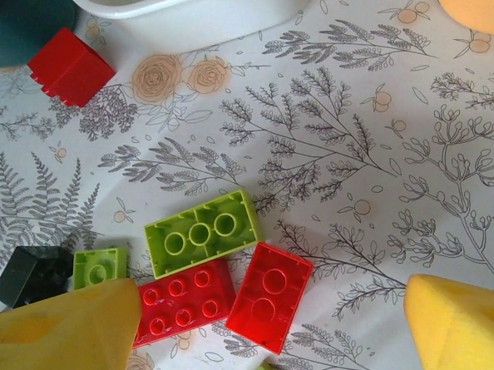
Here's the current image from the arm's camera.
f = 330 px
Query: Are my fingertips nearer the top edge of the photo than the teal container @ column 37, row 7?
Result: No.
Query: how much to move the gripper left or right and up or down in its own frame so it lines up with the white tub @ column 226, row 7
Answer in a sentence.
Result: Move 2.5cm left and 7.8cm up.
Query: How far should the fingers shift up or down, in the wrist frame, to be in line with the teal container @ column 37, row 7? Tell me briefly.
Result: 8.0cm up relative to the gripper axis.
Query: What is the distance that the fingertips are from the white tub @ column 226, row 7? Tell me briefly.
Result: approx 16.4cm
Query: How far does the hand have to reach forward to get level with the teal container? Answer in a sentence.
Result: I'd say 18.7cm.
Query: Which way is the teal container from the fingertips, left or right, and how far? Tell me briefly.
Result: Maybe 16.3cm left.
